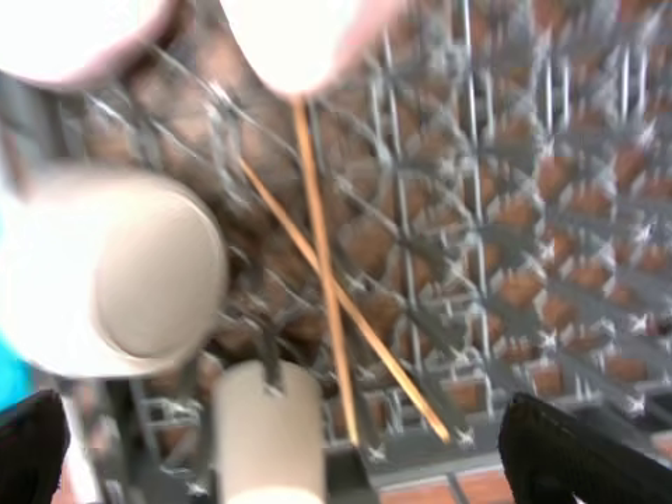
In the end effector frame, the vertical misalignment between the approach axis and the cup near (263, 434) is 12.9 centimetres down.
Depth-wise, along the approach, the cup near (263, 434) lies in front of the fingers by 11.7 centimetres.
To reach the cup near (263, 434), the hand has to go left.
